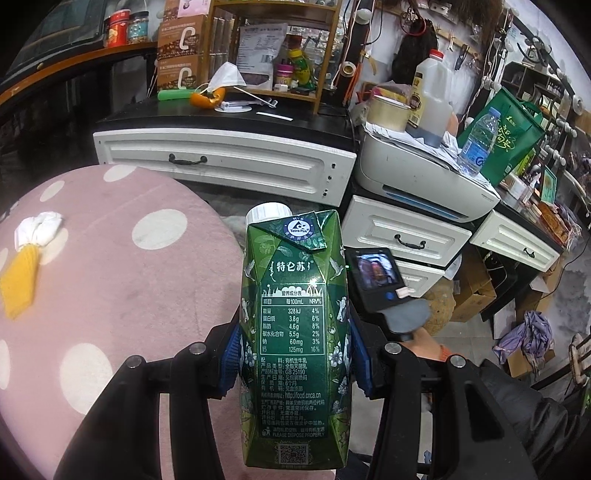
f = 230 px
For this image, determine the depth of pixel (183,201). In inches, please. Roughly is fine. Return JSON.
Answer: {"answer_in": 11}
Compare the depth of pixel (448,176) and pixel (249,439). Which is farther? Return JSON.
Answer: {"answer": "pixel (448,176)"}
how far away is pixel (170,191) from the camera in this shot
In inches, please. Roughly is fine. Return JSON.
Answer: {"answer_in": 11}
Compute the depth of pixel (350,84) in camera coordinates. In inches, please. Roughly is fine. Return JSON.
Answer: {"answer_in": 23}
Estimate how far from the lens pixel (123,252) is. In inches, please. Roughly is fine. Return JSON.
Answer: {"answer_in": 8}
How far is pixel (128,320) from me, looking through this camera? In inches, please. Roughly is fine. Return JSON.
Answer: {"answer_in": 6}
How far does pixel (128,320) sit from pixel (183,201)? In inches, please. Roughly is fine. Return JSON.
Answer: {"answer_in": 7}
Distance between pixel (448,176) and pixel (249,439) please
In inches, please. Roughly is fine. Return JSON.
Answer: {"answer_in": 22}
